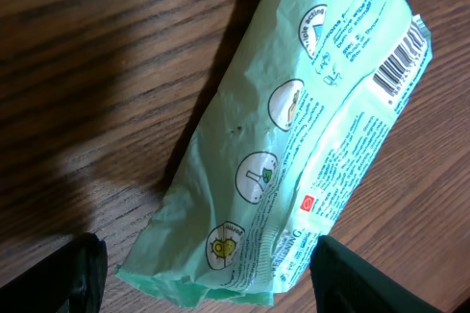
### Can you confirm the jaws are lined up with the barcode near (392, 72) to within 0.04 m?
No.

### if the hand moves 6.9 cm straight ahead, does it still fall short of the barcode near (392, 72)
No.

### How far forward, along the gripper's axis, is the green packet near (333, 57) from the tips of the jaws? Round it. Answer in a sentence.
The along-axis distance from the fingertips to the green packet near (333, 57) works out to 0.02 m.

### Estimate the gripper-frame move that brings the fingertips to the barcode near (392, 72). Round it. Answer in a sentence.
Move 0.06 m to the right, 0.05 m up and 0.03 m forward.

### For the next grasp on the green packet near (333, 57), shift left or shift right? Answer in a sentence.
To reach the green packet near (333, 57), the hand has to go right.

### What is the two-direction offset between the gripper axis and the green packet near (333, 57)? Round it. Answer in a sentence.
The gripper should go 0.04 m to the right and 0.05 m up.

